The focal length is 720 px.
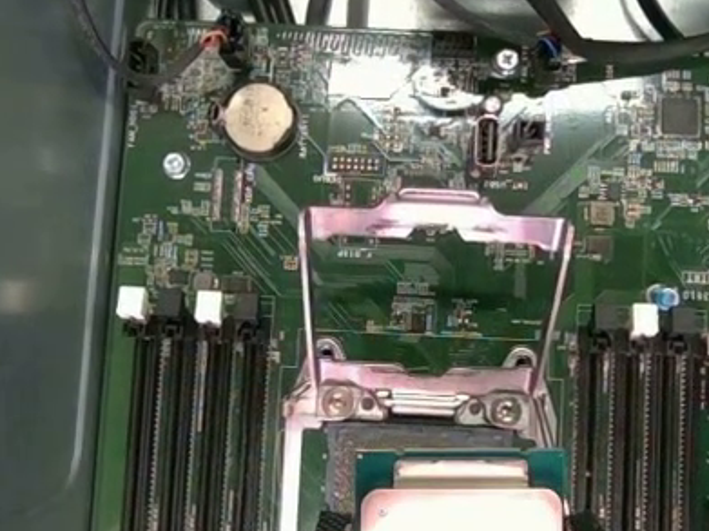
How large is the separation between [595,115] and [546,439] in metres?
0.094

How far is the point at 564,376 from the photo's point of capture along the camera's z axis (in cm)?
20.0

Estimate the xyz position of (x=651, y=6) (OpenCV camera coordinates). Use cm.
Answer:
(9.0, -7.9, 20.7)

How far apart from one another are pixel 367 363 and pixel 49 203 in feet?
0.300

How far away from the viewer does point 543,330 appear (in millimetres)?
201

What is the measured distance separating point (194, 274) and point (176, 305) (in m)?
0.020

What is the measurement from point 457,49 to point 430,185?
0.041 metres

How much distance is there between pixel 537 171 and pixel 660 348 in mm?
61

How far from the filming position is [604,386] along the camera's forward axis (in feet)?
0.645

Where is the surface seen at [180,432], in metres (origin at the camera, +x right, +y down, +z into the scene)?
(-0.048, 0.046, 0.205)

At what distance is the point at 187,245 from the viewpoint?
0.211 m

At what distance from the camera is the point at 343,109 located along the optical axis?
21.0 cm

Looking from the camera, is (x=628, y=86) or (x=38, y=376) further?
(x=628, y=86)

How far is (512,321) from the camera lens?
0.203m

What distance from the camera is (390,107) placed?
0.209 metres

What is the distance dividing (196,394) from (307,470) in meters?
0.037

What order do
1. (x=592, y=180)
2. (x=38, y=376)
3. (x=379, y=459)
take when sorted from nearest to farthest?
(x=379, y=459), (x=38, y=376), (x=592, y=180)

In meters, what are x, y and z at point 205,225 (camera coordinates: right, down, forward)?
(-0.042, -0.012, 0.211)

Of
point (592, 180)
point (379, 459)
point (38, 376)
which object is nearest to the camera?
point (379, 459)

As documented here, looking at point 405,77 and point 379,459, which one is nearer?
point 379,459

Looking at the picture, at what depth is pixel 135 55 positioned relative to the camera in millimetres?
207

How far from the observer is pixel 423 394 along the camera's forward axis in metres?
0.198
